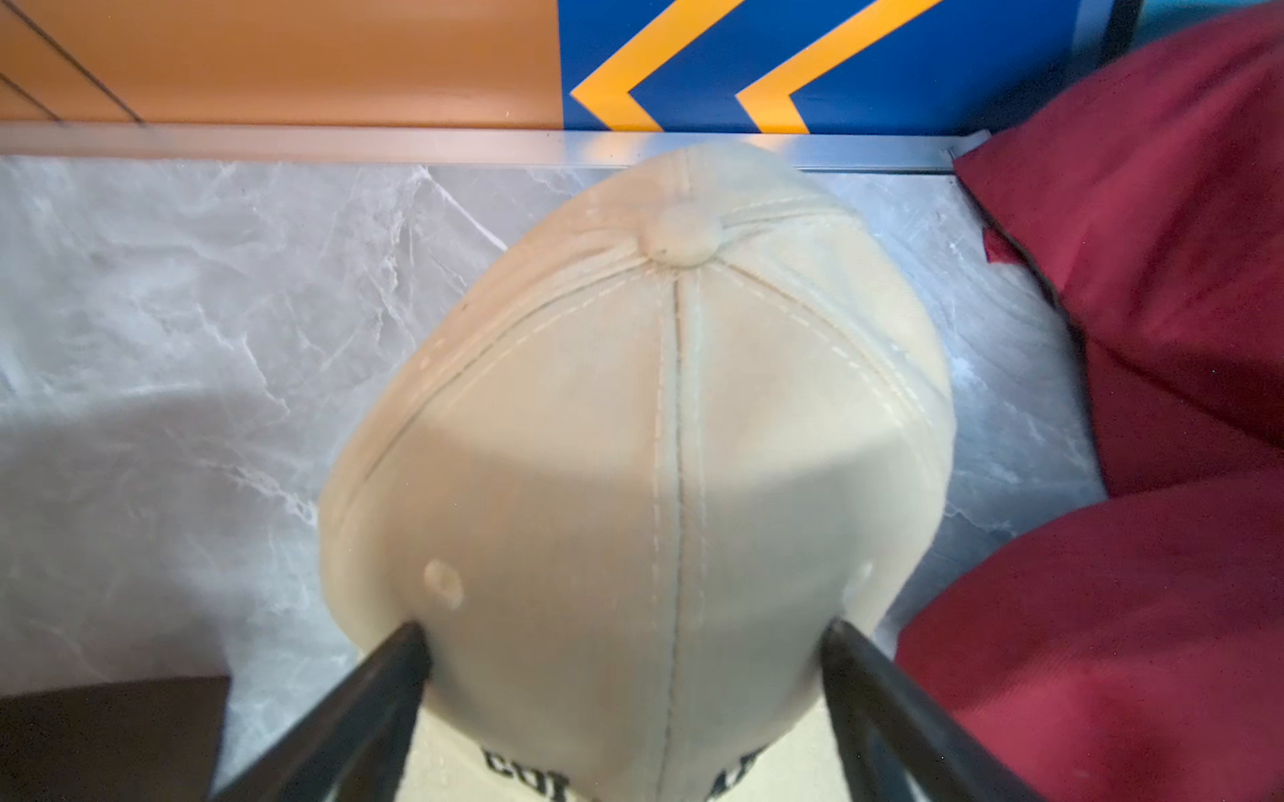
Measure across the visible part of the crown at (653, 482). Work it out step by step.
Actual size ≈ 13.7 cm
Endpoints: (448, 723), (867, 232)
Apparent size = √((867 - 448)² + (723 - 232)²) = 645 px
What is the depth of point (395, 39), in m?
0.19
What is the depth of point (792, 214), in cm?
10.2
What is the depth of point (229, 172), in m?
0.19
